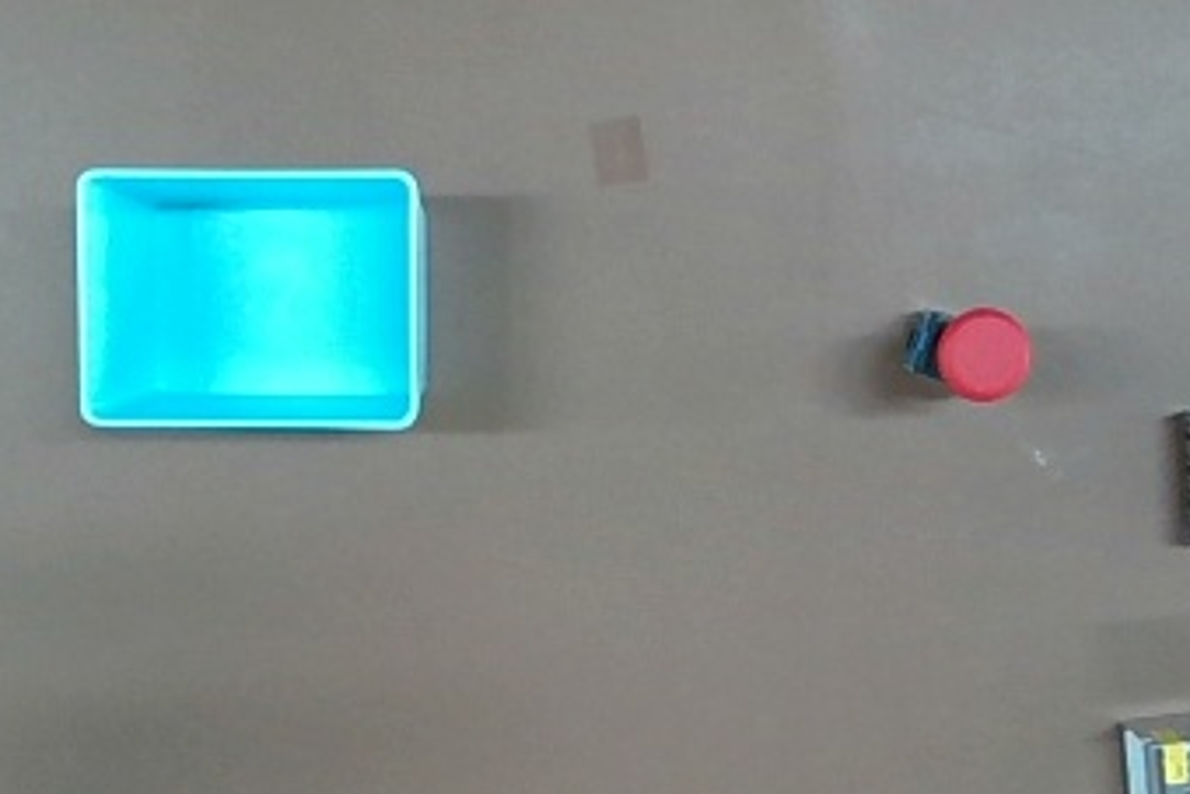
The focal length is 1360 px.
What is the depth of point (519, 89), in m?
0.63
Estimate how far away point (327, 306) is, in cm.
63.7
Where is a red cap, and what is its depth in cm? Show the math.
Pixel: (981, 355)
Edge pixels: (936, 355), (1030, 355)
Apparent size = 1030 - 936 = 94 px
True size ≈ 3.9 cm
Distance = focal length · true size / apparent size = 1360 · 3.9 / 94 = 56.4 cm
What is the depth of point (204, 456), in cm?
64.4
